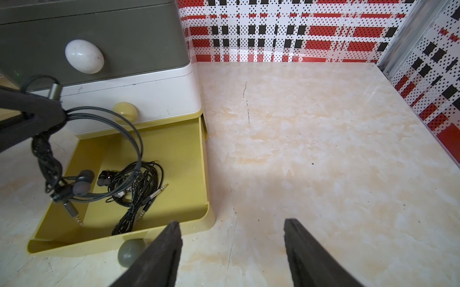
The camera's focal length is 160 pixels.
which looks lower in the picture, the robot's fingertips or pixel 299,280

pixel 299,280

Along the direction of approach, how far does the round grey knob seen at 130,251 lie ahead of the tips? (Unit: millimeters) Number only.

48

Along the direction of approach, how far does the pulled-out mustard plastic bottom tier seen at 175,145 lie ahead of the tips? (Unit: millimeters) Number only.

211

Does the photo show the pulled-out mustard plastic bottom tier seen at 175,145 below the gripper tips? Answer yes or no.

no

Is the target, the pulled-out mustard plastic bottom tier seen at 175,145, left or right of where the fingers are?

left

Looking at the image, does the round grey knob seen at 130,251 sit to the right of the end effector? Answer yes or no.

no

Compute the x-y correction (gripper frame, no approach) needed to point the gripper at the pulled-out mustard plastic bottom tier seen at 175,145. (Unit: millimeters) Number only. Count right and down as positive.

(-111, 57)

